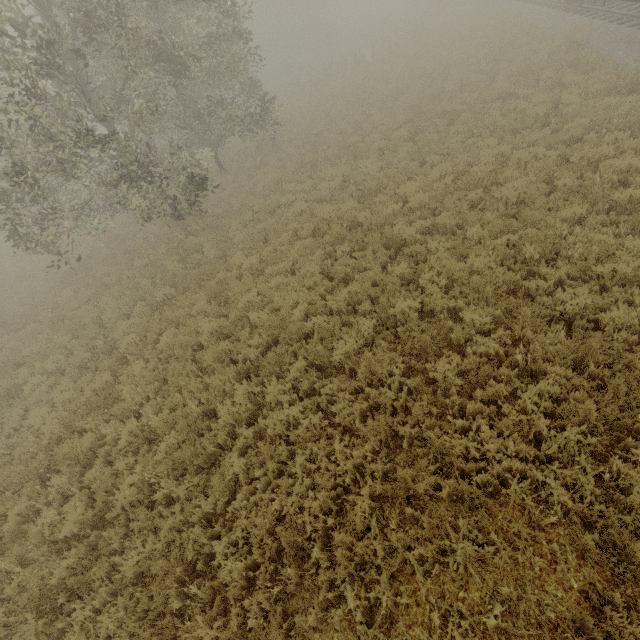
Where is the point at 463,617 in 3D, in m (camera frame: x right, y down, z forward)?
(1.65, 3.42, 3.67)

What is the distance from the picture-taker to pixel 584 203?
7418 millimetres

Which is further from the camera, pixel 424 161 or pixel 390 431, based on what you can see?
pixel 424 161

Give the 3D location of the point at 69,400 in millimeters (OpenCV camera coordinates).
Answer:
(-6837, 2197, 8734)

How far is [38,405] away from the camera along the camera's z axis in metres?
9.17

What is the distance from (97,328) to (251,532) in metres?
10.1

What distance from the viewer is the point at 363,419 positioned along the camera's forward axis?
582 cm

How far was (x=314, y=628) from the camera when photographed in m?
4.04

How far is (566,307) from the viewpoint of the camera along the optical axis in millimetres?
5738

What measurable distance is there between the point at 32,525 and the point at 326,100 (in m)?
31.2

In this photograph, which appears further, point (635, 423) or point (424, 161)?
point (424, 161)

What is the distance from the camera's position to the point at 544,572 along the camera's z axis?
3.71 m

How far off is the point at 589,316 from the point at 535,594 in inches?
170

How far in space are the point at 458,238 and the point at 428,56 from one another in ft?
82.6

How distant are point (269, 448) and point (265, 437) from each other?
26cm

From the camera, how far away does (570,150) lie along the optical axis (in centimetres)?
916

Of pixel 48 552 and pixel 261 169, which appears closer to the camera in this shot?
pixel 48 552

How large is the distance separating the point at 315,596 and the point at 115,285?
1429cm

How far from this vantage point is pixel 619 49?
42.1 feet

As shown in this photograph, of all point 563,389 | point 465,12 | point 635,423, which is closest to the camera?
point 635,423

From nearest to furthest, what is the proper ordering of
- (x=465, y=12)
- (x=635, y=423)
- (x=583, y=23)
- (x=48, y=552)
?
(x=635, y=423), (x=48, y=552), (x=583, y=23), (x=465, y=12)

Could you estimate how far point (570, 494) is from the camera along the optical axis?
157 inches
